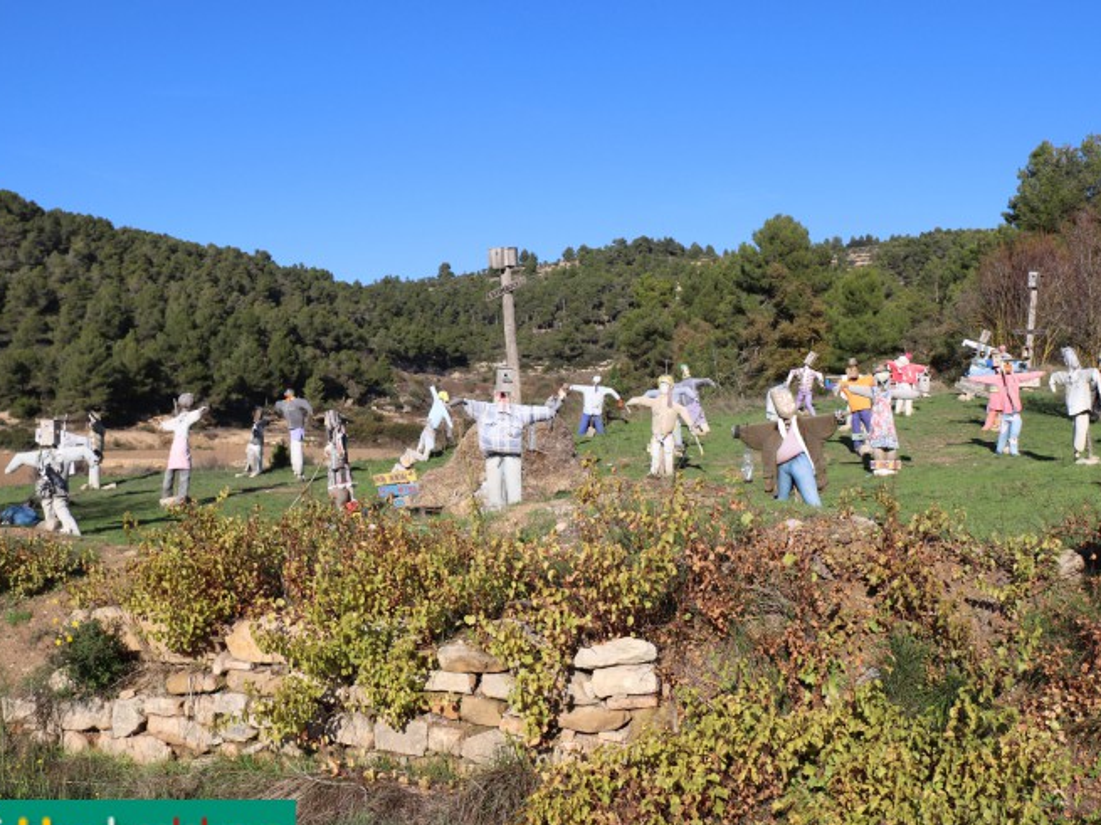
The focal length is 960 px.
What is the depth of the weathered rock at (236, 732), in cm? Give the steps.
Edges: (219, 730), (258, 732)
Real size ≈ 31.5 cm
Size in pixels = √((258 − 219)² + (732 − 730)²) = 39 px
Distance from the camera = focal length × real size ÷ size in pixels = 960 × 31.5 ÷ 39 = 775.4 cm
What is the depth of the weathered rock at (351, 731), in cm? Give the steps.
Edges: (334, 731), (373, 731)
Real size ≈ 29.7 cm
Size in pixels = 373 − 334 = 39 px
Distance from the camera = focal length × real size ÷ size in pixels = 960 × 29.7 ÷ 39 = 731.1 cm
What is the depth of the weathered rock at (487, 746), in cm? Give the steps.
Edges: (460, 756), (508, 739)
Real size ≈ 36.1 cm
Size in pixels = √((508 − 460)² + (756 − 739)²) = 51 px
Distance from the camera = focal length × real size ÷ size in pixels = 960 × 36.1 ÷ 51 = 679.5 cm
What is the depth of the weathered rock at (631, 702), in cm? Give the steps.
Edges: (604, 703), (659, 700)
Real size ≈ 37.2 cm
Size in pixels = √((659 − 604)² + (703 − 700)²) = 55 px
Distance from the camera = focal length × real size ÷ size in pixels = 960 × 37.2 ÷ 55 = 649.3 cm
